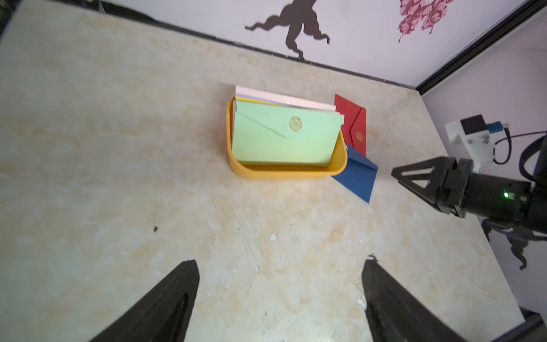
fingertip-to-light green envelope at x=278, y=133 lateral offset (cm) = right: 0.5
